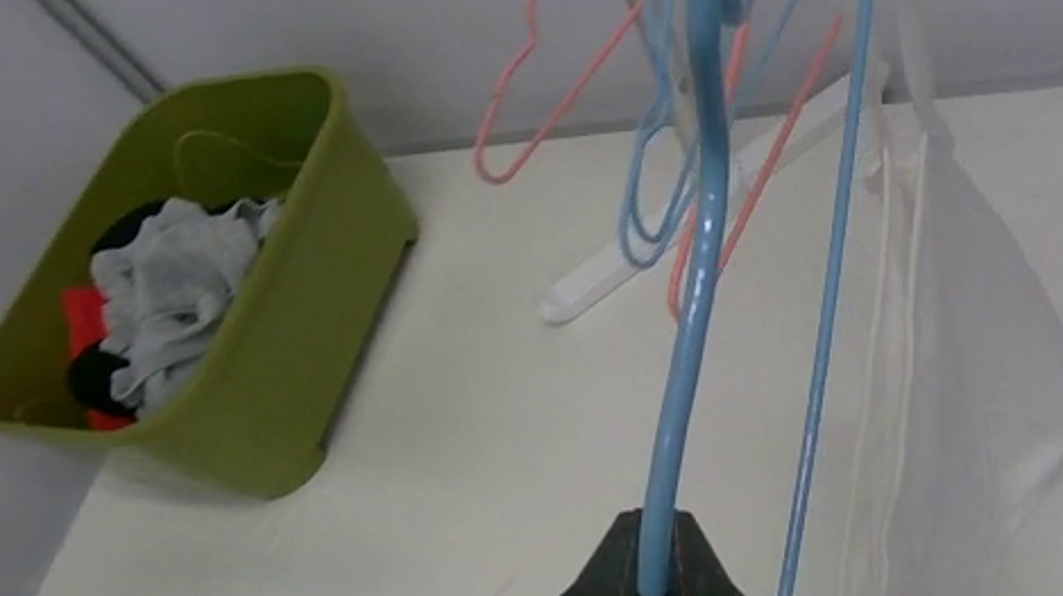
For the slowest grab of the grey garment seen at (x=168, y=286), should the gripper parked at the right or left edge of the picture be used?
right

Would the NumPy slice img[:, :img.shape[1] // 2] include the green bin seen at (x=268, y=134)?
yes

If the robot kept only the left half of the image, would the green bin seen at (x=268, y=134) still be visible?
yes

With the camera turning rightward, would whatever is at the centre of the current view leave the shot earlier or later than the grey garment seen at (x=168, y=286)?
later

